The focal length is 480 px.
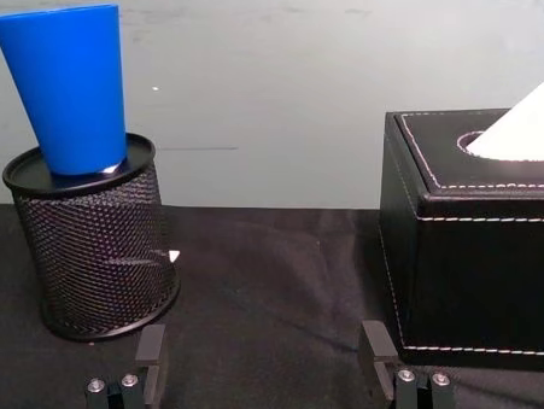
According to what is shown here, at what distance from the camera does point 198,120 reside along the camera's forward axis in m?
0.66

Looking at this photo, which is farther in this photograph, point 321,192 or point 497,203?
point 321,192

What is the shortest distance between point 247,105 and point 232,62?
61 millimetres

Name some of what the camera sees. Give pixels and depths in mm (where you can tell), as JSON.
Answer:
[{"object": "black mesh pen holder", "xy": [94, 247]}, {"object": "black tissue box", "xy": [499, 229], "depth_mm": 211}, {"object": "blue cup", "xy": [64, 91], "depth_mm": 217}]

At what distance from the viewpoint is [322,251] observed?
0.34 meters

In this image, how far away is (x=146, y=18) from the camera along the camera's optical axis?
59.8cm

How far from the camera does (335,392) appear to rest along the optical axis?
0.769ft

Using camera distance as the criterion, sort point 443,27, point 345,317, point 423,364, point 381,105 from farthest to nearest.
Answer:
point 381,105 → point 443,27 → point 345,317 → point 423,364

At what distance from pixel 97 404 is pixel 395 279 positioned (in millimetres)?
193

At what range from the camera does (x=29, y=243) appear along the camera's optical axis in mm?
251

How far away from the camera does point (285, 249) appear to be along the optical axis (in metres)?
0.34

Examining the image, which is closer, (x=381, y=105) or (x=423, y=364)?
(x=423, y=364)

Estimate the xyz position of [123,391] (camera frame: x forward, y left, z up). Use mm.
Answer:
(137, 43, -55)

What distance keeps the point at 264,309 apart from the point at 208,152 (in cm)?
42.4

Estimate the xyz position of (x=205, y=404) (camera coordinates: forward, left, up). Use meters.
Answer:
(0.228, 0.032, -0.095)

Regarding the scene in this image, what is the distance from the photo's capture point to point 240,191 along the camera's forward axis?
0.70m

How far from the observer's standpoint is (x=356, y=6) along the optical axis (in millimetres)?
564

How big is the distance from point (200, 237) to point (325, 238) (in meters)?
0.09
